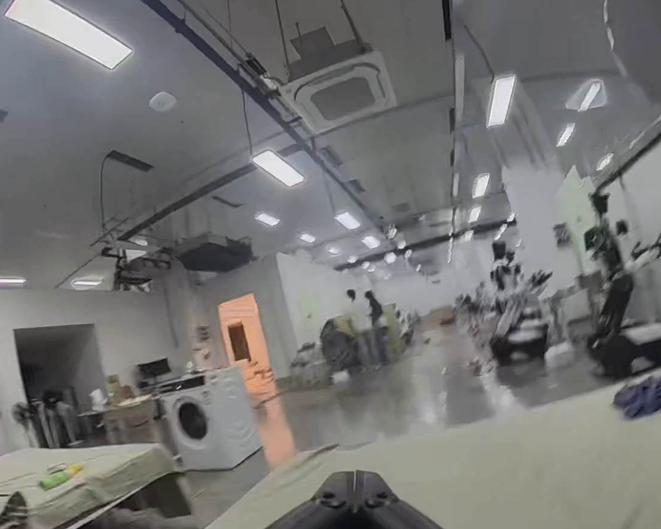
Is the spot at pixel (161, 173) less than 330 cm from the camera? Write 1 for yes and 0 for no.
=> 0
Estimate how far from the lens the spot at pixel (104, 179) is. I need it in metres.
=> Close to 6.009 m.
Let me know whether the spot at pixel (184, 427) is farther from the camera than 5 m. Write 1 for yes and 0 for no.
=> 0
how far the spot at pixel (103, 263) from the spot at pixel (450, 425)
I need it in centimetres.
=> My estimate is 744.6 cm.
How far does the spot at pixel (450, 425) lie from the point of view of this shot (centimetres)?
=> That's 231.1 cm.
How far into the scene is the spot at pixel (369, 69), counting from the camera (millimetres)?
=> It's 3068 mm away.
